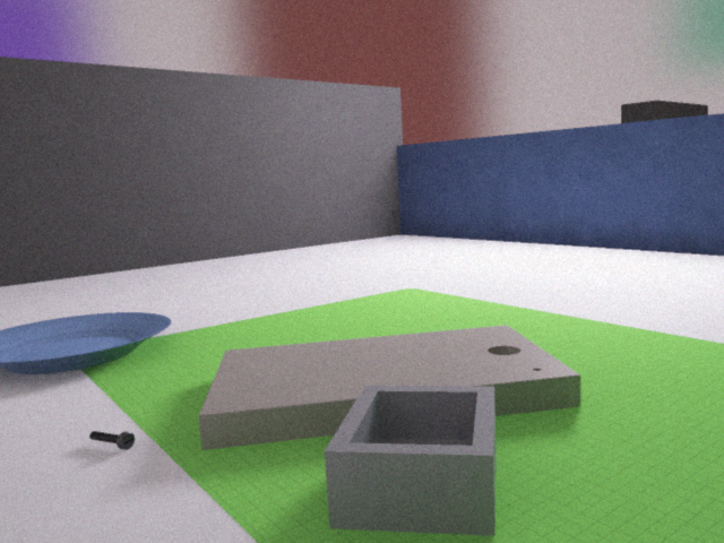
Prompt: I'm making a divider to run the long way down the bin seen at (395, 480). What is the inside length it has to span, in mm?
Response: 60 millimetres

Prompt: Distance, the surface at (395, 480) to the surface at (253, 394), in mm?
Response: 141 millimetres

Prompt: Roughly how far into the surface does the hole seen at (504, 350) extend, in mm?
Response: 6 millimetres

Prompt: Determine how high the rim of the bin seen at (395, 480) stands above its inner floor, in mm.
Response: 25 millimetres

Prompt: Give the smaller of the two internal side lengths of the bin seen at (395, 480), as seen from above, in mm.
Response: 50 millimetres

